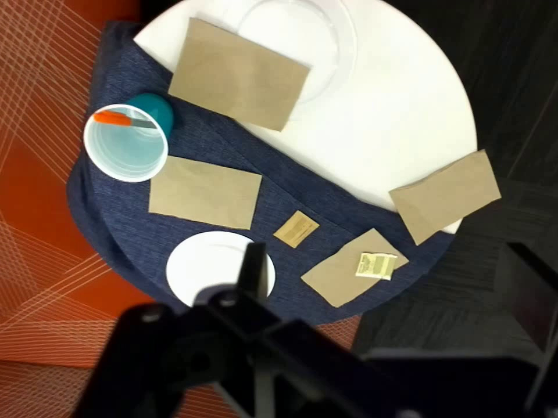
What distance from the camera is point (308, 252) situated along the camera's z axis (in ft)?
2.436

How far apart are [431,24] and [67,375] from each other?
58.35 inches

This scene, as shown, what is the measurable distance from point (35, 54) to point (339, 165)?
61.8cm

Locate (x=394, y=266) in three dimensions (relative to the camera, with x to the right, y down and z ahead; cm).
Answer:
(20.8, 10.2, 75.2)

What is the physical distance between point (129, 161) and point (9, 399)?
3.283 ft

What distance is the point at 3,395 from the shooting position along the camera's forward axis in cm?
120.2

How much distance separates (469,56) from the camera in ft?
4.249

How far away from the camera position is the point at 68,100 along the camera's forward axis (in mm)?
872

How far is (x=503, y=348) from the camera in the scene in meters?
1.936

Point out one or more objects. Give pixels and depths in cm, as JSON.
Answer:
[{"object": "orange-capped marker", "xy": [113, 118], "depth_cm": 51.7}]

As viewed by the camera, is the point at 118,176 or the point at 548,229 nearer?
the point at 118,176

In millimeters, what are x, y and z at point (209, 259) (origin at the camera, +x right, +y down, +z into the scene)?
(-119, 88, 744)

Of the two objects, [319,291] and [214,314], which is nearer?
[214,314]

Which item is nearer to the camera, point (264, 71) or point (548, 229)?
point (264, 71)

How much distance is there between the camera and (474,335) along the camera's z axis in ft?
6.224

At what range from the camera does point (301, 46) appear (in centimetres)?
56.6

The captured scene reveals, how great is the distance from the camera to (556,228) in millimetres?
1606

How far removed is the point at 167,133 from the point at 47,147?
48.0 cm
